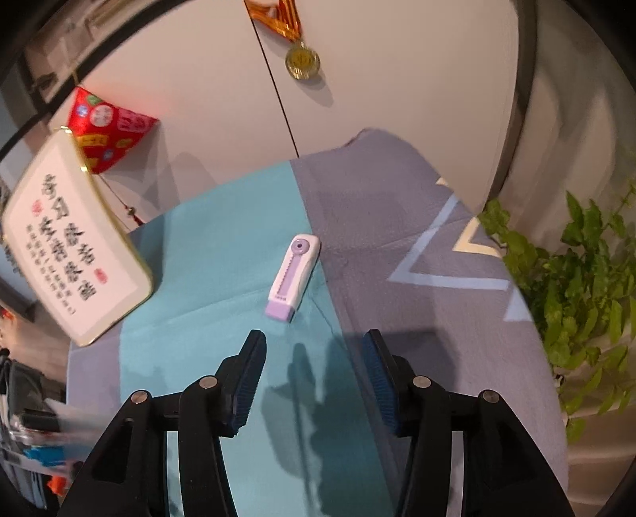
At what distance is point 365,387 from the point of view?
15.3 cm

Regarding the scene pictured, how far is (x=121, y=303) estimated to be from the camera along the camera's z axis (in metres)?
0.222

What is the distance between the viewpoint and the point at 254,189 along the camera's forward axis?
0.290 metres

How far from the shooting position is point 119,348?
21.0cm

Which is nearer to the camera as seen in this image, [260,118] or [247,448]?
[247,448]

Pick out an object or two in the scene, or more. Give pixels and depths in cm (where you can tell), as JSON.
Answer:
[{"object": "white-and-purple eraser", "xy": [292, 276], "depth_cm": 19.2}, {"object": "green plant", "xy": [576, 278]}, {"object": "medal", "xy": [301, 59]}, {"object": "framed calligraphy plaque", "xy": [72, 242]}]

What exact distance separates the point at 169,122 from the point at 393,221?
1.464ft

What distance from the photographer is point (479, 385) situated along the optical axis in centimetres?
13.1

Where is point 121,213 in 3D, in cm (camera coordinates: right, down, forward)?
(-51.8, -15.5, 48.5)

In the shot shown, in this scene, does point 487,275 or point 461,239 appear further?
point 461,239

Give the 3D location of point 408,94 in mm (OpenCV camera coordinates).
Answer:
(180, -343, 357)

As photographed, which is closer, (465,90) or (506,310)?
(506,310)

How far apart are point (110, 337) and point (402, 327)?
13.02 inches

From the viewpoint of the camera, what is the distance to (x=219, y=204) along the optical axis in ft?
0.957

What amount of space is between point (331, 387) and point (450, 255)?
0.469 ft

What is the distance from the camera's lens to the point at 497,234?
1.268 ft

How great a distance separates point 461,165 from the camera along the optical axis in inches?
19.79

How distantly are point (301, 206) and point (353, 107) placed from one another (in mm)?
289
